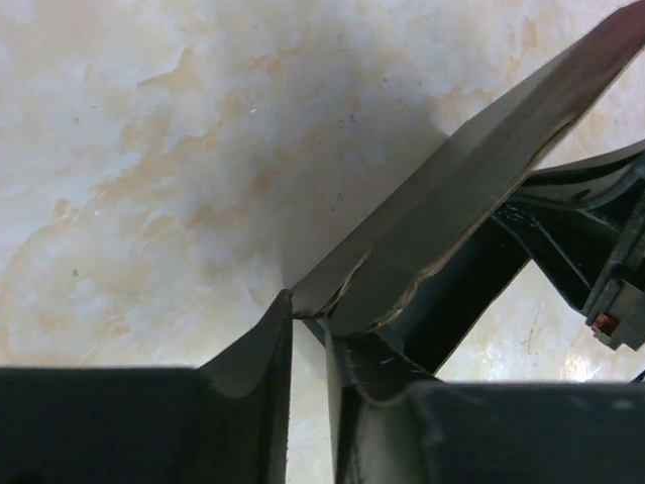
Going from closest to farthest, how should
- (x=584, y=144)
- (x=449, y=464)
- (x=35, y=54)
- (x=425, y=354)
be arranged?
1. (x=449, y=464)
2. (x=35, y=54)
3. (x=425, y=354)
4. (x=584, y=144)

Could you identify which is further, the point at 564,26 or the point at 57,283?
the point at 564,26

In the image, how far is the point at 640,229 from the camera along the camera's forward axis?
5.83 inches

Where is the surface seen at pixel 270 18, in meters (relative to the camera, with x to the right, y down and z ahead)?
(-0.024, -0.100, 0.195)

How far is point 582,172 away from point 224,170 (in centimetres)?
15.8

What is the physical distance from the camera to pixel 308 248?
0.699 feet

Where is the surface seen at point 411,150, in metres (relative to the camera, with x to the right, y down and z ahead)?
(0.048, -0.049, 0.236)

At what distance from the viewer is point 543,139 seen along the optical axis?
115 millimetres

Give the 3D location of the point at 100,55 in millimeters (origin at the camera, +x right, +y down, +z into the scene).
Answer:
(-86, -72, 166)

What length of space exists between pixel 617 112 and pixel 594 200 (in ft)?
0.659

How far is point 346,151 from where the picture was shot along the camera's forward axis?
0.218 meters

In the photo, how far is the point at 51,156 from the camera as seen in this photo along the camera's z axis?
0.161m

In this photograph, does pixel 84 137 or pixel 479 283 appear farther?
pixel 479 283

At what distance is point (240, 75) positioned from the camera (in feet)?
0.626

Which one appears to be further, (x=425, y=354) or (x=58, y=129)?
(x=425, y=354)

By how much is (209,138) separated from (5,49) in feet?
0.255

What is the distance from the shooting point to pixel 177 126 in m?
0.181

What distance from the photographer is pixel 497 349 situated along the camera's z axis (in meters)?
0.279

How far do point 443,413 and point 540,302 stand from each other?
0.974ft

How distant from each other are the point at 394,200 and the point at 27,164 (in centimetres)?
16.1

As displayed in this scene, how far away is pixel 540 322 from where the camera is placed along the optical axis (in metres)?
0.296

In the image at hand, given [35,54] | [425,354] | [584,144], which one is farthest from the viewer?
[584,144]

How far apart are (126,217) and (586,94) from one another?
0.534ft
